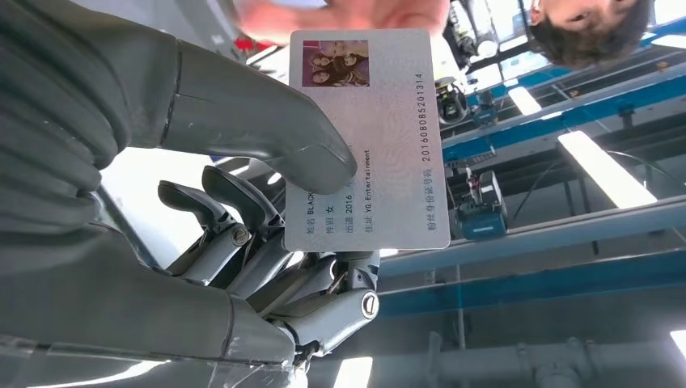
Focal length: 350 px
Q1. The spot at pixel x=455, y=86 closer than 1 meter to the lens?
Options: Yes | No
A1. No

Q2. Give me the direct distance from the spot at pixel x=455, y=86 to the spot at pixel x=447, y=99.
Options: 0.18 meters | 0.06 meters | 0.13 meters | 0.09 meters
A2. 0.09 meters

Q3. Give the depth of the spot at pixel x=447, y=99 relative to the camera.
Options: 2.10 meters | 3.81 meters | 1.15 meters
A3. 2.10 meters

